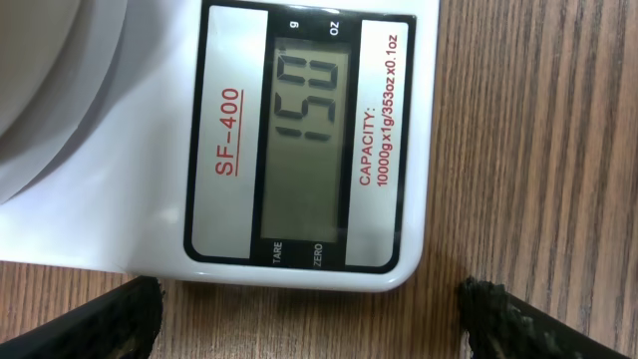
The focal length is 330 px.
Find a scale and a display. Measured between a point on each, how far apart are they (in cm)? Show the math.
Scale: at (242, 179), depth ≈ 8.4 cm
Display: at (309, 98), depth ≈ 8.4 cm
Offset in the image plane ≈ 2.7 cm
Depth offset = 8.4 - 8.4 = 0.0 cm
Distance = √(offset in the image plane² + depth offset²) = √(2.7² + 0.0²) = 2.7 cm
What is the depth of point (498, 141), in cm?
9.9
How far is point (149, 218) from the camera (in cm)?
8.4
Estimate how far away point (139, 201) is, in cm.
8.4
